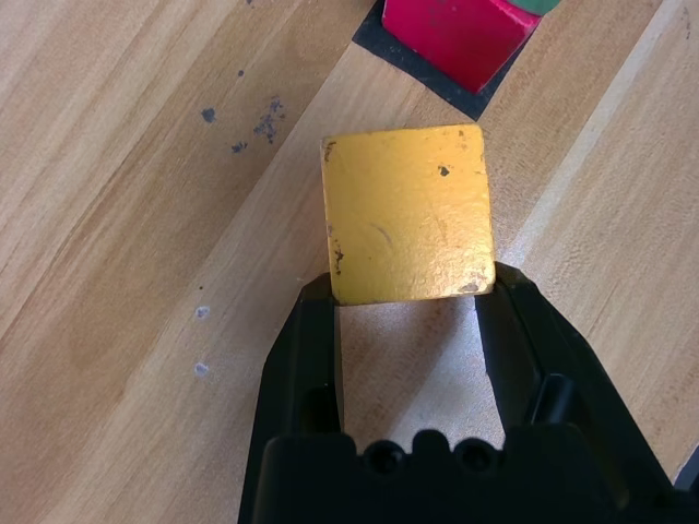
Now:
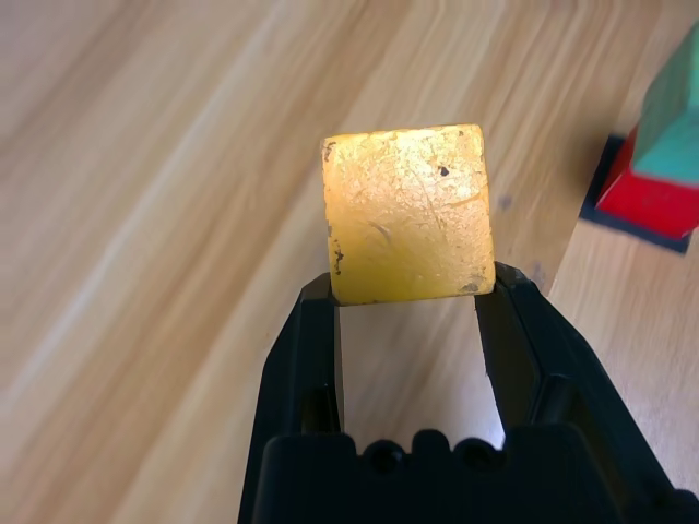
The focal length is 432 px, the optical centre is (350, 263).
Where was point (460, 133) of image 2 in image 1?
moved
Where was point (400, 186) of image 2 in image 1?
moved
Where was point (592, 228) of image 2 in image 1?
[369, 56]
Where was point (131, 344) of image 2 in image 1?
out of view
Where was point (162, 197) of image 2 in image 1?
out of view
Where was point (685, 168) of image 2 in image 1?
out of view
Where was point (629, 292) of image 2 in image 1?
hidden
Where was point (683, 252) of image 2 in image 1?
[476, 116]
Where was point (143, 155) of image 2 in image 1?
out of view
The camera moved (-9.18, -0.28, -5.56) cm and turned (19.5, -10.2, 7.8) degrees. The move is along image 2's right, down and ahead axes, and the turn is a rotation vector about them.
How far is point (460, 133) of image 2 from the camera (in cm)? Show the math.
Same point in image 1: it moved, so can't triangulate
Depth by eye ≈ 9.7 cm
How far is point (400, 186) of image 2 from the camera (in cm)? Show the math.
Same point in image 1: it moved, so can't triangulate
Depth by eye ≈ 9.7 cm
